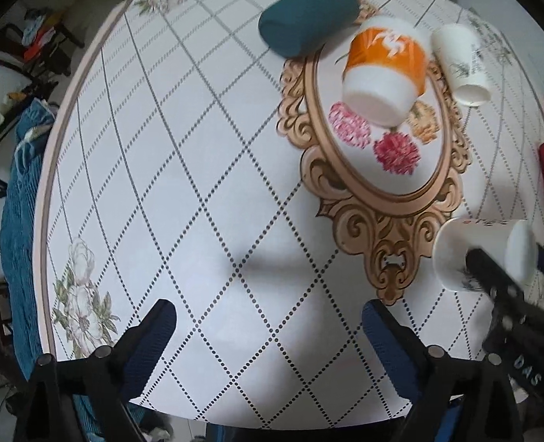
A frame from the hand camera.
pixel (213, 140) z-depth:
21.9 centimeters.
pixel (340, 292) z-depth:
20.0 centimeters.
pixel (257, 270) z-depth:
20.7 centimeters.
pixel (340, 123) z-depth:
21.0 centimeters.
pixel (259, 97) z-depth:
21.9 centimeters.
